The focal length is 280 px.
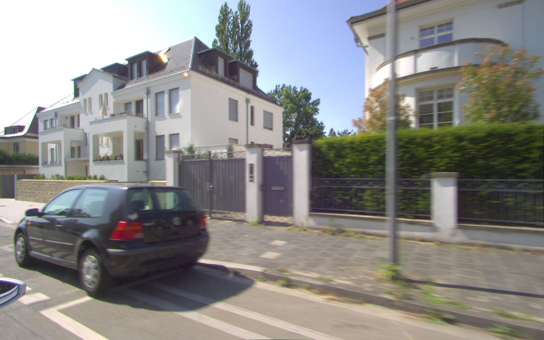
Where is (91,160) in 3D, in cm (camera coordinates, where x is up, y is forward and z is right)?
(113, 2172, -1415)

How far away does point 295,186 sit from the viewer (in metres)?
7.44

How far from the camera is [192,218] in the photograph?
14.3 feet

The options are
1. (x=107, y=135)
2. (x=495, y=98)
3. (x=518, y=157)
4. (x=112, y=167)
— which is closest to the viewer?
(x=518, y=157)

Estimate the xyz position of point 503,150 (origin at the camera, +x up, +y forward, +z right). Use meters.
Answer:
(0.46, 5.39, 4.47)

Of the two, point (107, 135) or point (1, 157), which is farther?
point (1, 157)

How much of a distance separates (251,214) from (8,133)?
53.5 m

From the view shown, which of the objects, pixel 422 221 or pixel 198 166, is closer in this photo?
pixel 422 221

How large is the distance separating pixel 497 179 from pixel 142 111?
2259cm

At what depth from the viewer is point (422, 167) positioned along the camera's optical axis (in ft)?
19.9

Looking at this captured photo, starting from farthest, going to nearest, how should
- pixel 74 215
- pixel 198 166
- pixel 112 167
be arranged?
1. pixel 112 167
2. pixel 198 166
3. pixel 74 215

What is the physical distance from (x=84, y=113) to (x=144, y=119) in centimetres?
963

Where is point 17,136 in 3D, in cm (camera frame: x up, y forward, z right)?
(538, 3976, -3634)

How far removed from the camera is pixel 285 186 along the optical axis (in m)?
7.76

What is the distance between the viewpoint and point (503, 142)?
5.44 metres

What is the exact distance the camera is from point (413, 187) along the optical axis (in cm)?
634

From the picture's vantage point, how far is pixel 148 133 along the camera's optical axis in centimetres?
2018

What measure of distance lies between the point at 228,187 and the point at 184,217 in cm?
474

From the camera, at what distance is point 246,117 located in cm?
2301

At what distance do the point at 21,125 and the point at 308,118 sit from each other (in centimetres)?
4365

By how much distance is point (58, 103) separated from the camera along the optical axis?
30743mm

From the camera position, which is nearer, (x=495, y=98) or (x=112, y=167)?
(x=495, y=98)

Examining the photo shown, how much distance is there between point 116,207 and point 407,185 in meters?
5.64
